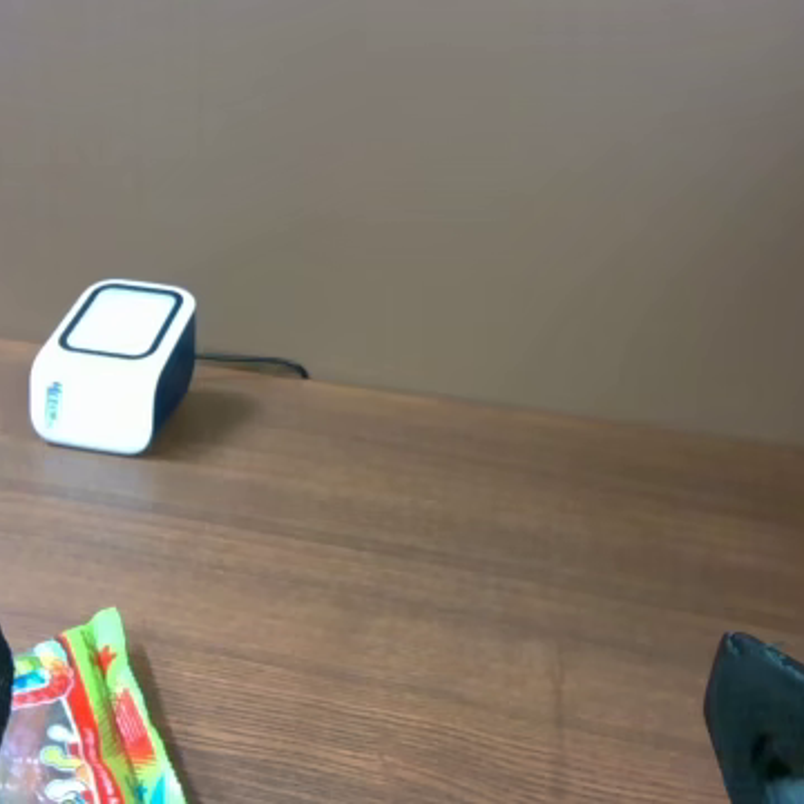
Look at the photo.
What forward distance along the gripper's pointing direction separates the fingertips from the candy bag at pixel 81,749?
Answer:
110 mm
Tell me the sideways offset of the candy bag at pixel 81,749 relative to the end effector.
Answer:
left: 100 mm
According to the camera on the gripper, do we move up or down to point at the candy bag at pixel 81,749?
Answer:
down
